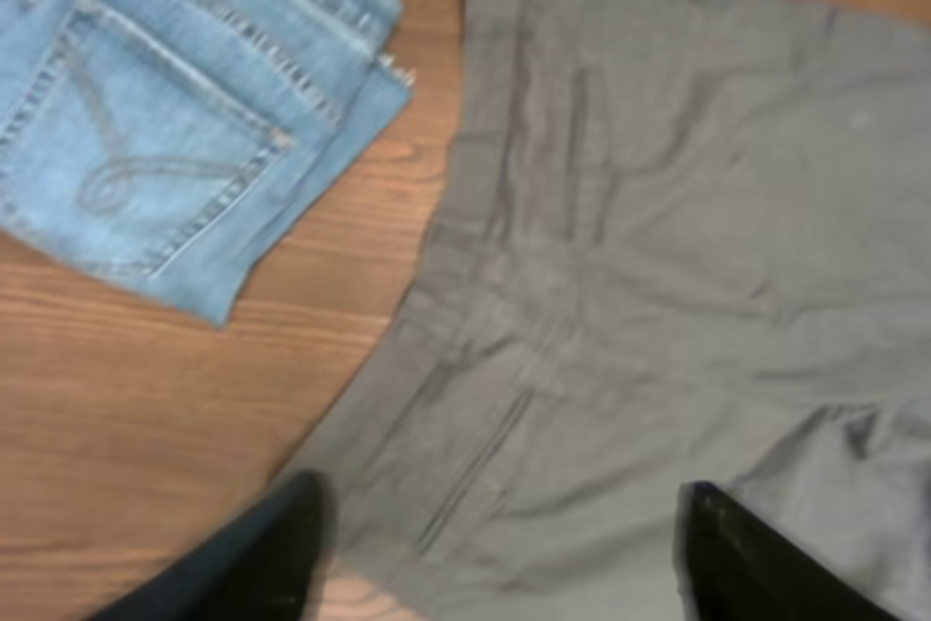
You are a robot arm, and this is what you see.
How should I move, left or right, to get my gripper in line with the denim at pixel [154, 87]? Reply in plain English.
Left, no doubt.
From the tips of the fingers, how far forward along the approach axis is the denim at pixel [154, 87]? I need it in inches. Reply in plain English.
Looks like 12.5 inches.
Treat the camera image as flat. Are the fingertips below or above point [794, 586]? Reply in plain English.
In the camera image, the fingertips are above point [794, 586].
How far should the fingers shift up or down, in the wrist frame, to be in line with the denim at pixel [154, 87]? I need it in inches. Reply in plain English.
Moving 0.7 inches up aligns it.
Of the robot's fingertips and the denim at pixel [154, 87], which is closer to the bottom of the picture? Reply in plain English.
The robot's fingertips are closer to the bottom edge than the denim at pixel [154, 87].
